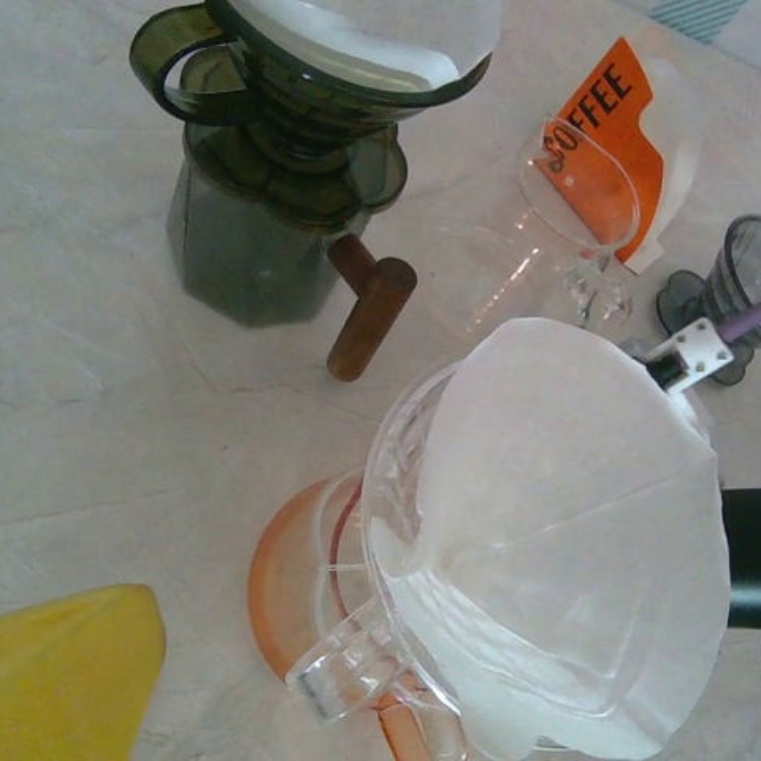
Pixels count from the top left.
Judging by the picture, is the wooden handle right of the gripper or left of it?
left
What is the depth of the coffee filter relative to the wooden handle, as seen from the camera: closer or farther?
closer
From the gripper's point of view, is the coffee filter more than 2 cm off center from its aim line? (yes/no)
yes
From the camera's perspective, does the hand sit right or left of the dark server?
right
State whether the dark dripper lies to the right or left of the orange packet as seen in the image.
left
